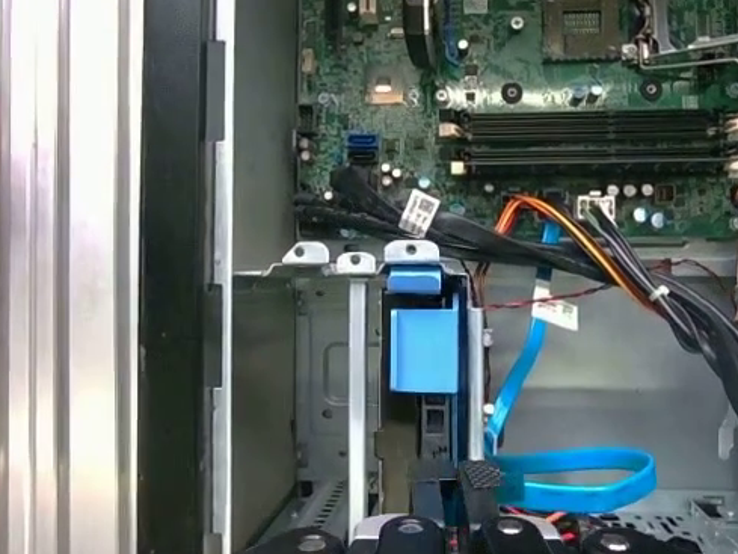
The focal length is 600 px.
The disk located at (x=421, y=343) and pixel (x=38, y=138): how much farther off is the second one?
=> ~0.200 m
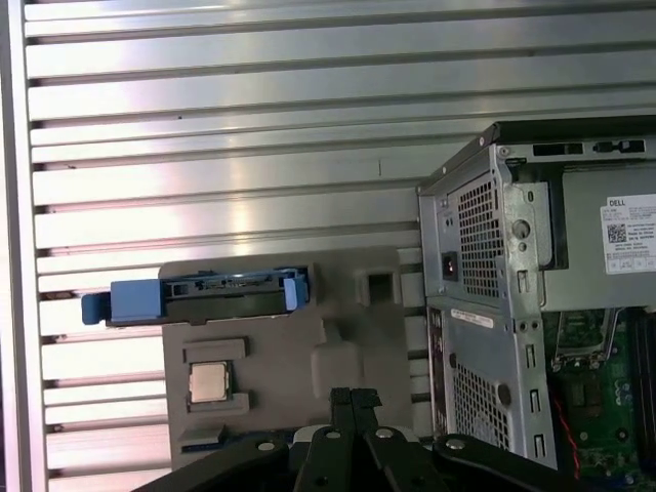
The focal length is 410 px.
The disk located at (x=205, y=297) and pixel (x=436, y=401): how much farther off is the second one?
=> ~0.136 m
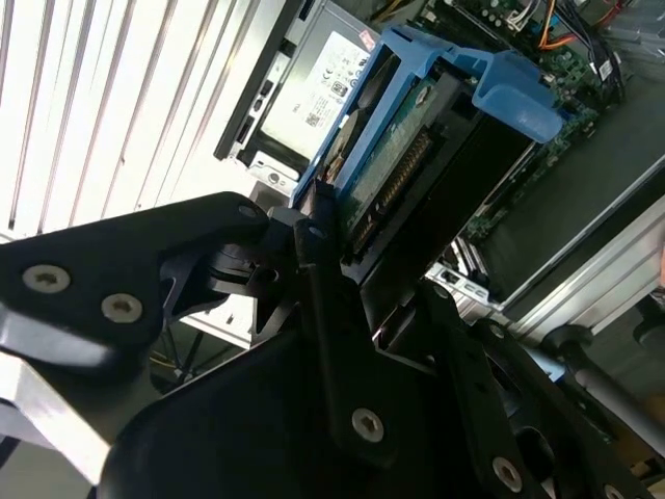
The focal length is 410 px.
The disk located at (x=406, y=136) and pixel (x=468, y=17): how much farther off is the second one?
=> ~0.300 m
